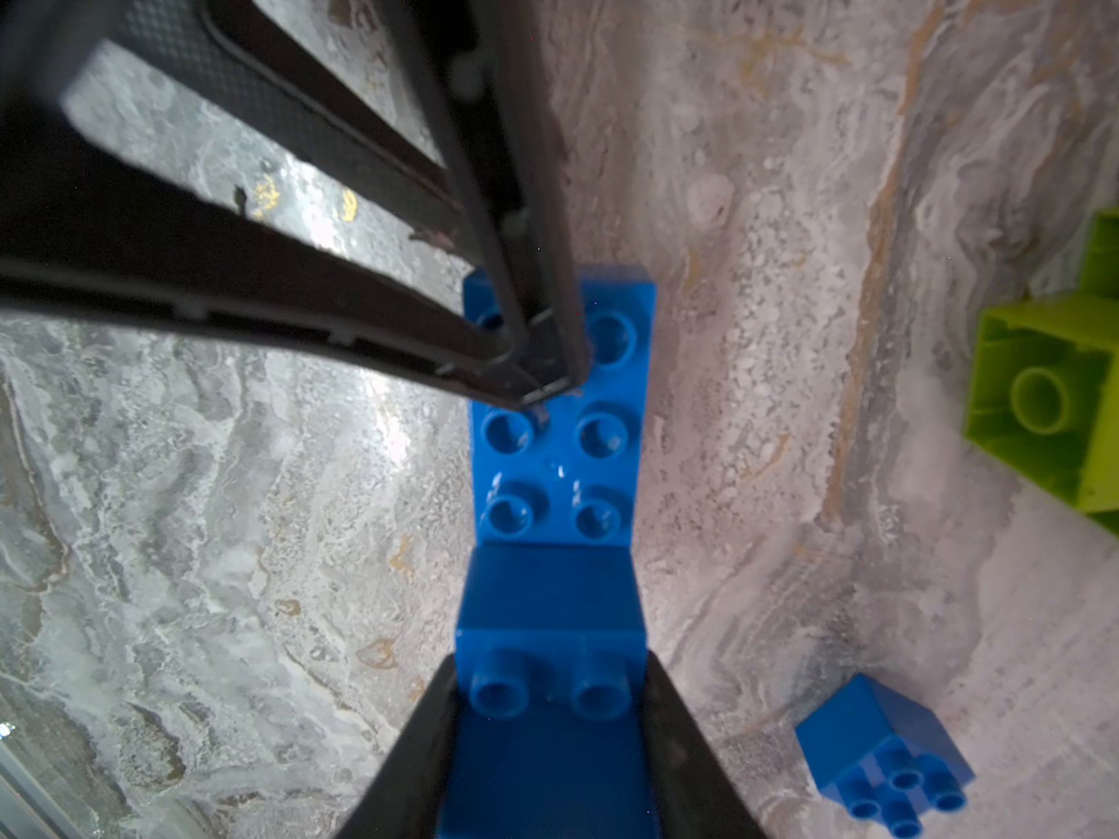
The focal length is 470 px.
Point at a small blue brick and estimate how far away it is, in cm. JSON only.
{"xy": [889, 767], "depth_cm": 13.6}
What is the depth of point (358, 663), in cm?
16.8
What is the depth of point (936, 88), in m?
0.094
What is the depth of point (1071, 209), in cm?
10.0
